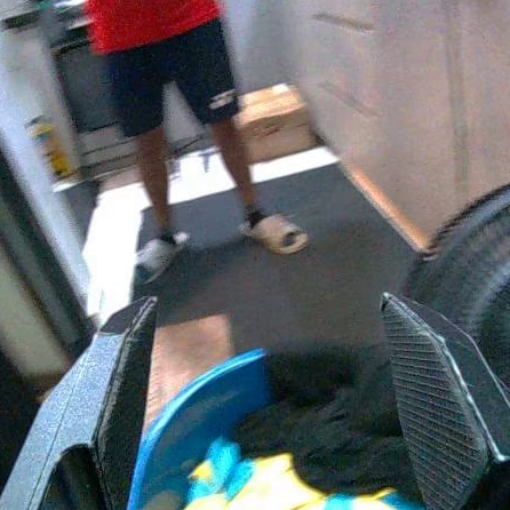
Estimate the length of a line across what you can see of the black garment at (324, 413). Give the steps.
True size ≈ 13.3 cm
Edges: (323, 351), (327, 492)
Apparent size = √((327 - 323)² + (492 - 351)²) = 141 px
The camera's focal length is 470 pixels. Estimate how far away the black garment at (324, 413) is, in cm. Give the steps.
Distance from the camera = focal length · true size / apparent size = 470 · 13.3 / 141 = 44.3 cm
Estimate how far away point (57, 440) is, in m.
0.07
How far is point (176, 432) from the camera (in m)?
0.48
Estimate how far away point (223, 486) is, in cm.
49.9
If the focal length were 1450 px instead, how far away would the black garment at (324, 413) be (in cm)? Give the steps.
Distance from the camera = focal length · true size / apparent size = 1450 · 13.3 / 141 = 136.8 cm
